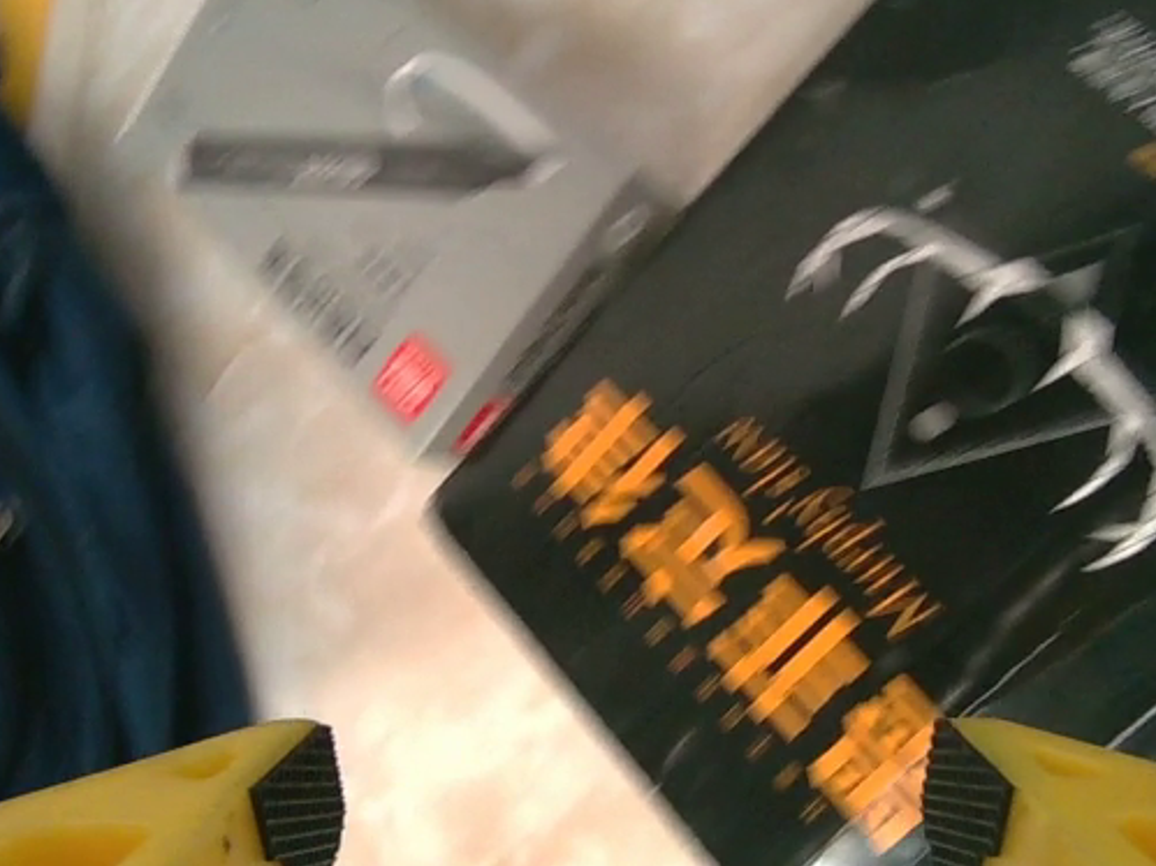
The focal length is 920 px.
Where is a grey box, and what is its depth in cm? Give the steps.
Location: (439, 228)
Edge pixels: (270, 286), (473, 49)
Size in pixels = √((473 − 270)² + (286 − 49)²) = 312 px
Physical size ≈ 7.9 cm
Distance from the camera = focal length × physical size ÷ size in pixels = 920 × 7.9 ÷ 312 = 23.3 cm
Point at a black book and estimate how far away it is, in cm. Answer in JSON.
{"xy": [969, 413], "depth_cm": 18.3}
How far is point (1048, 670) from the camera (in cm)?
17.4
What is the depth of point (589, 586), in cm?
21.3
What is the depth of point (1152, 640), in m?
0.168
